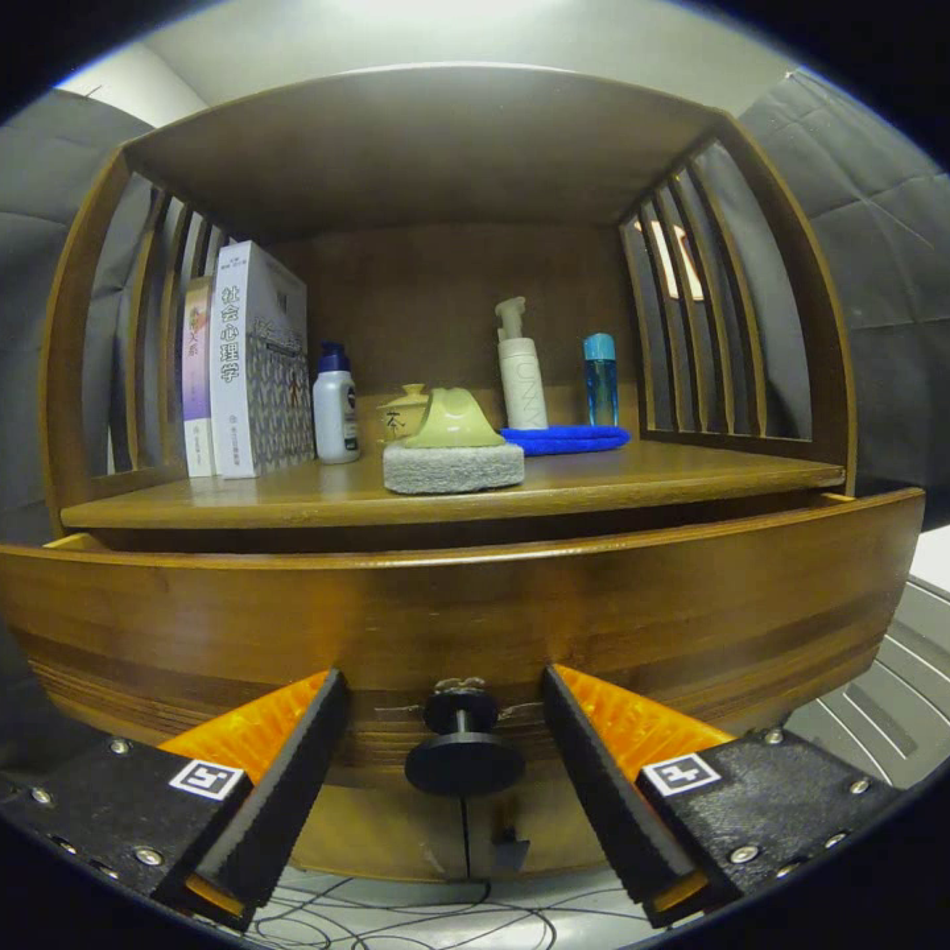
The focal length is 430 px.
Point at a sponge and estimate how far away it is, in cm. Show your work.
Pixel: (443, 470)
Opposite edges: (383, 468), (523, 468)
Apparent size = 523 - 383 = 140 px
Actual size: about 7.0 cm
Distance = focal length * actual size / apparent size = 430 * 7.0 / 140 = 21.5 cm
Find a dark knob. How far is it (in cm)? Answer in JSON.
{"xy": [461, 763], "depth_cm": 10.7}
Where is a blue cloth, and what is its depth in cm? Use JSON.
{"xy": [554, 440], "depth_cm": 37.3}
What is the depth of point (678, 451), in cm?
34.2
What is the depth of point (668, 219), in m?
0.331
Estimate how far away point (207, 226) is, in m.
0.364
